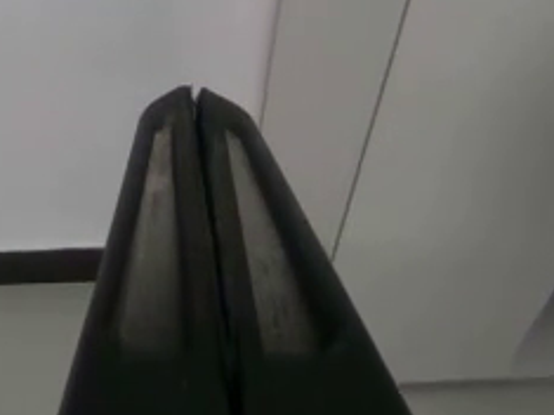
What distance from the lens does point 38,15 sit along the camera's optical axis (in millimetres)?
791

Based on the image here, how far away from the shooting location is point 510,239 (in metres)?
0.773

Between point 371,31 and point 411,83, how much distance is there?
0.167 feet

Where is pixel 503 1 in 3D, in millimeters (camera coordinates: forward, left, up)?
(545, -148, 140)

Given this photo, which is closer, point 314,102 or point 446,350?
point 314,102

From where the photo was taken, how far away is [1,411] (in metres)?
0.990

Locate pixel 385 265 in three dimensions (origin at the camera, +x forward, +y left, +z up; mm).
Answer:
(751, -95, -52)

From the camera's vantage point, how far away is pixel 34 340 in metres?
1.057

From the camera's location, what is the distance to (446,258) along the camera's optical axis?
772 millimetres

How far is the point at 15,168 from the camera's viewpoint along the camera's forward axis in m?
0.947

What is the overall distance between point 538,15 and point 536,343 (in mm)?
580

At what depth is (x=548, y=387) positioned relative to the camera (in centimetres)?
113.4

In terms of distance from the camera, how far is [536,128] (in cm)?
65.6

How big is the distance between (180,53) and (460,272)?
14.80 inches

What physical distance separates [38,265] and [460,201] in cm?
62.8

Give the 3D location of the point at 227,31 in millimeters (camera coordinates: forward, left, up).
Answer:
(862, 57, 198)

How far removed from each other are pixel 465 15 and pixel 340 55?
136 mm

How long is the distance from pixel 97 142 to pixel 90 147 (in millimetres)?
12

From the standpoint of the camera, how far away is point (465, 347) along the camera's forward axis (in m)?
0.923
